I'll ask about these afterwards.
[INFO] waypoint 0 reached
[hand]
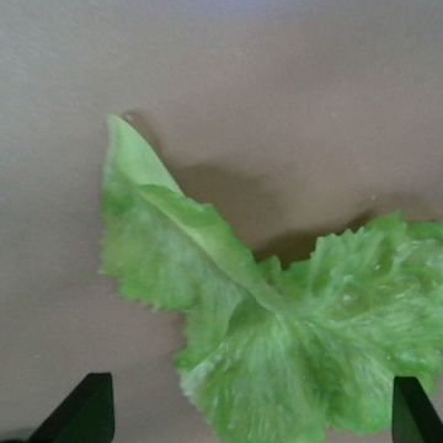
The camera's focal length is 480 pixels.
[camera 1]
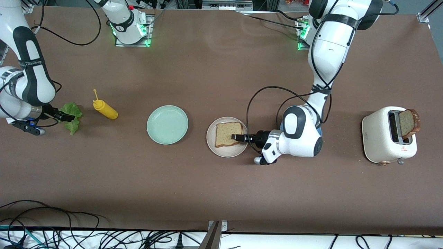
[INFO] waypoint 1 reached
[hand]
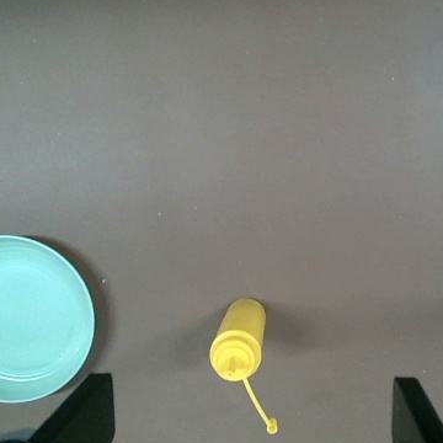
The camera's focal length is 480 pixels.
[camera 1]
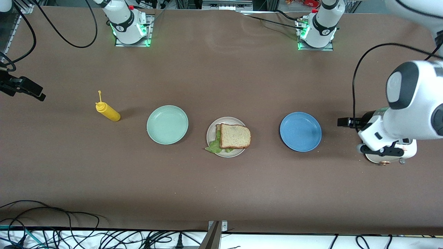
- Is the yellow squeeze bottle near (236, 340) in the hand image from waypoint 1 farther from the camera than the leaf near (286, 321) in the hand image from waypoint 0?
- Yes.
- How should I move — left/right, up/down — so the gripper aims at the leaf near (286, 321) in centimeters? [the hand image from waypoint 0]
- 1.0 cm to the right, 1.3 cm up.
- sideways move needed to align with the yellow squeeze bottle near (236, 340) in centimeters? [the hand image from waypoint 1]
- 3.4 cm to the left.
